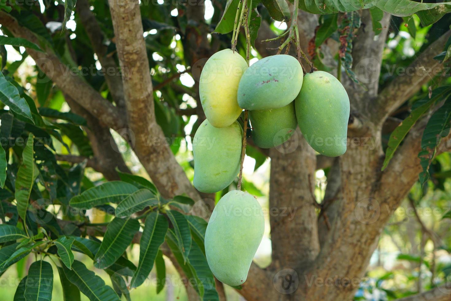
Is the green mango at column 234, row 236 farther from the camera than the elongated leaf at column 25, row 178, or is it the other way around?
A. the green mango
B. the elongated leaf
B.
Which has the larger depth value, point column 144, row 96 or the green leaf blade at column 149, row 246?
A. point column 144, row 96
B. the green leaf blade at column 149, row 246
A.
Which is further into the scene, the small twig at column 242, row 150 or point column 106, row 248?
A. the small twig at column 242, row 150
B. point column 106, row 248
B.
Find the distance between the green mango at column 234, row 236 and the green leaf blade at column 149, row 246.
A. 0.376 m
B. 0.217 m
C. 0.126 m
A.
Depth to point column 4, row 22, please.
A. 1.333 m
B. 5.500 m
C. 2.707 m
A.
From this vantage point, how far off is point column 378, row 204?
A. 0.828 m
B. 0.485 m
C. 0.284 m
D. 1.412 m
D.
